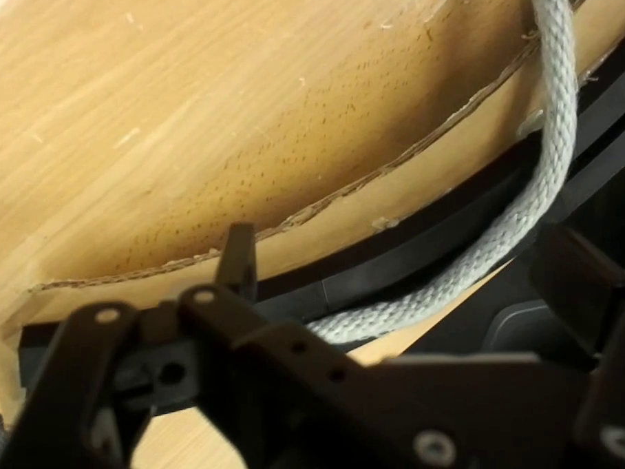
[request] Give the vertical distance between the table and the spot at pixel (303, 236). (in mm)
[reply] 50mm
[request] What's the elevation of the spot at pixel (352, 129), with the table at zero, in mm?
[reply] 0mm
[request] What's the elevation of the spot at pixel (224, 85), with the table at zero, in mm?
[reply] 0mm
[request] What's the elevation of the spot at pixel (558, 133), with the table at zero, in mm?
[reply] 83mm
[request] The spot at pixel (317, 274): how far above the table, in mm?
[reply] 64mm
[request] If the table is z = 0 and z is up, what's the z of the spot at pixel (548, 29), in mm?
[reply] 73mm
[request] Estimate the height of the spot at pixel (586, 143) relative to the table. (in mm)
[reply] 72mm
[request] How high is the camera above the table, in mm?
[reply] 294mm
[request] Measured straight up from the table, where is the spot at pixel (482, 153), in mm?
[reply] 52mm
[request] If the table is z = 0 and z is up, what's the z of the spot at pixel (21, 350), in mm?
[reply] 65mm
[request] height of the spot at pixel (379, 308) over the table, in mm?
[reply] 76mm
